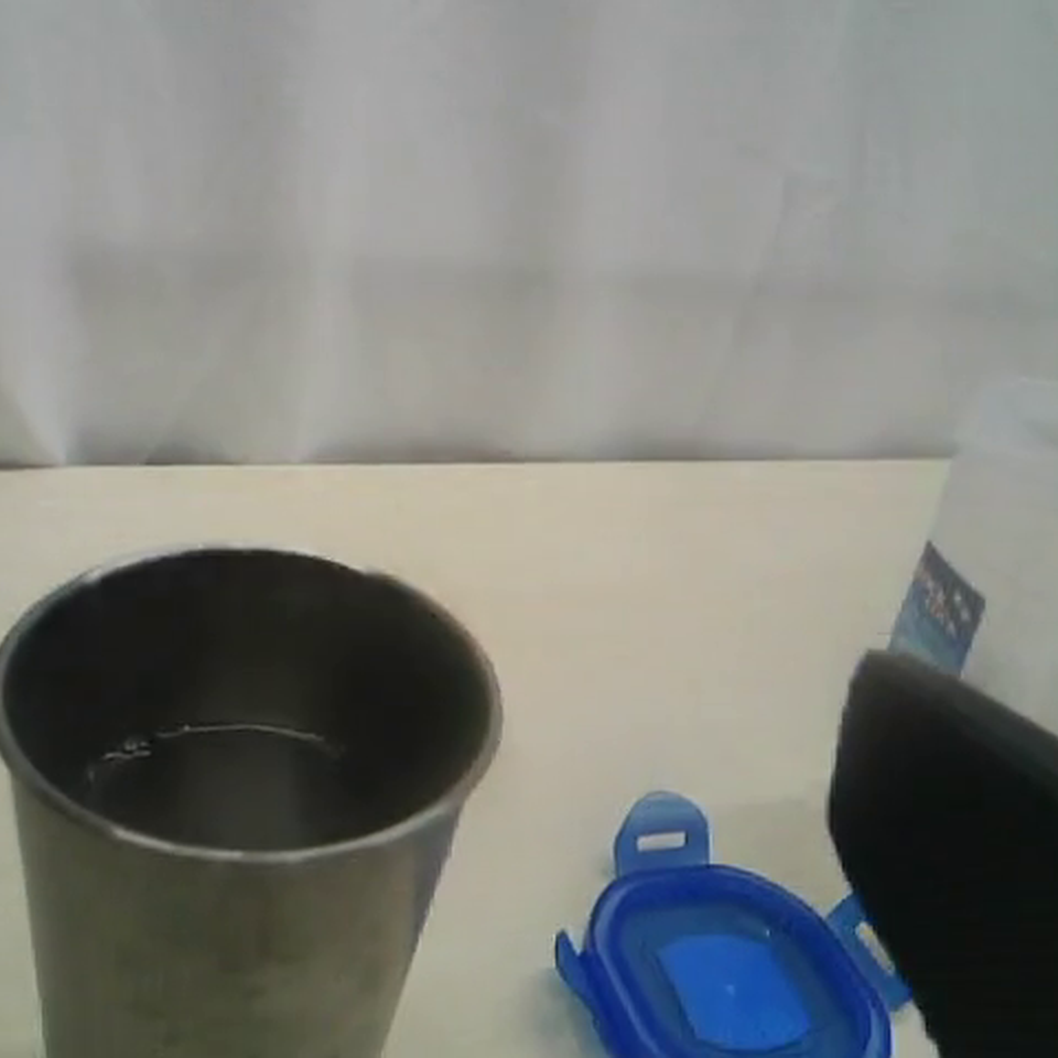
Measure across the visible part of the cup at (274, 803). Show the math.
True size ≈ 7.0 cm
Edge pixels: (16, 803), (463, 803)
Size in the image = 463 - 16 = 447 px
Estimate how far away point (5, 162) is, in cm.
50.0
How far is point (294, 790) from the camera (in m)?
0.242
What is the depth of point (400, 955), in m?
0.201
